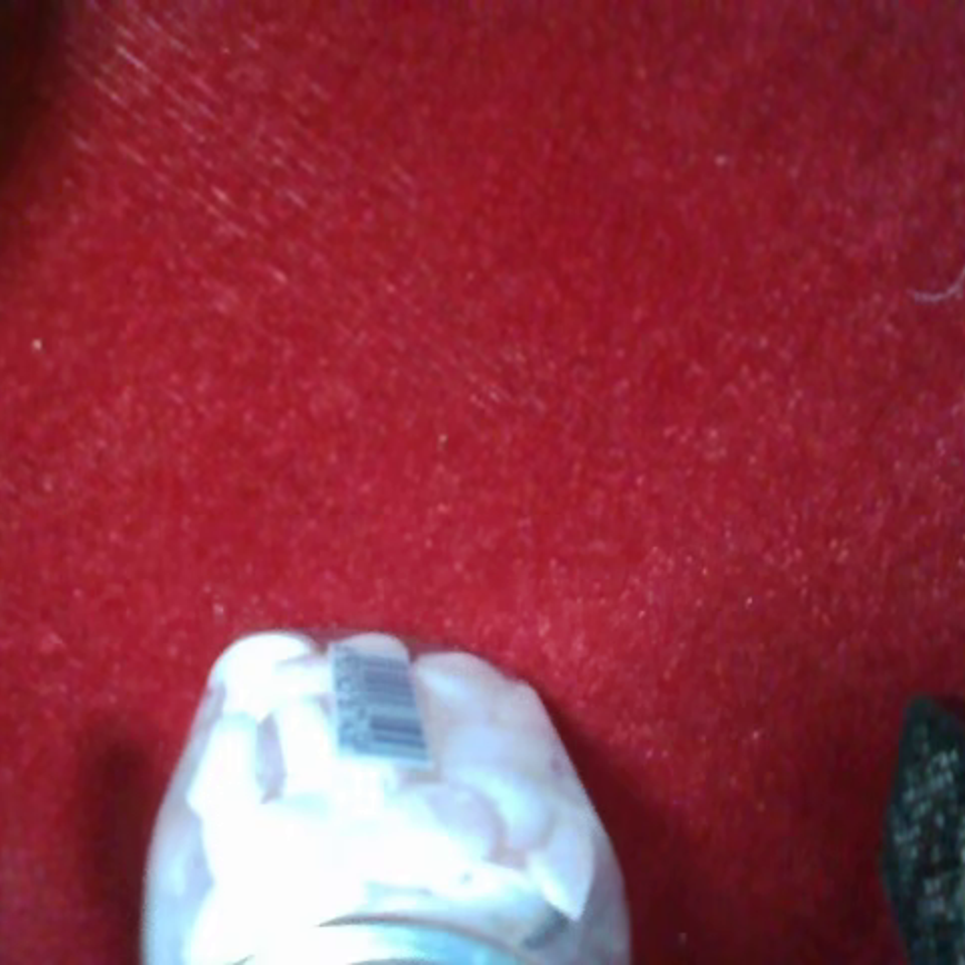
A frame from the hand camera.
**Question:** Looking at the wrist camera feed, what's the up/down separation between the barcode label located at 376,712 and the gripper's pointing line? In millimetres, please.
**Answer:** 8 mm up

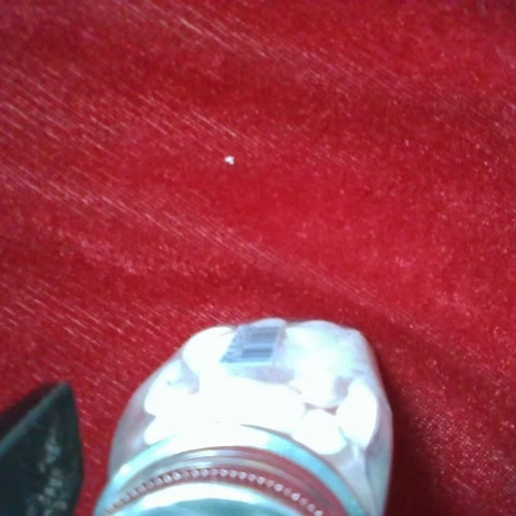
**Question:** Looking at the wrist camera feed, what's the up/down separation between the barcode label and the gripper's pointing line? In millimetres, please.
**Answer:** 16 mm up

